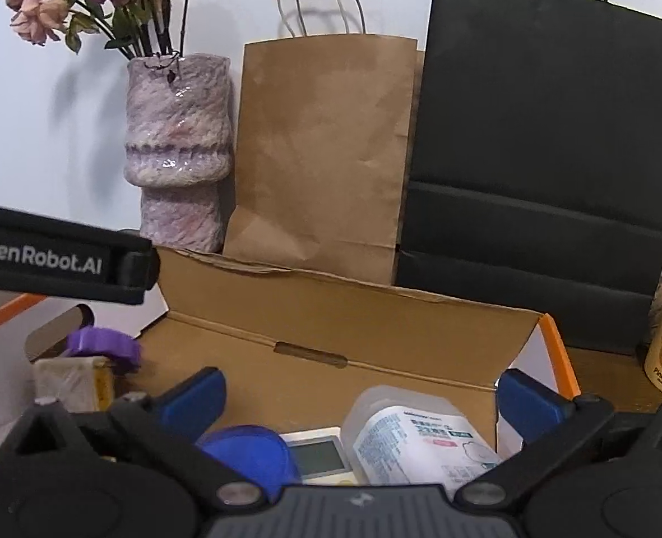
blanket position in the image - Not visible.
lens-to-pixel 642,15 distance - 238 mm.
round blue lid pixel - 250,451
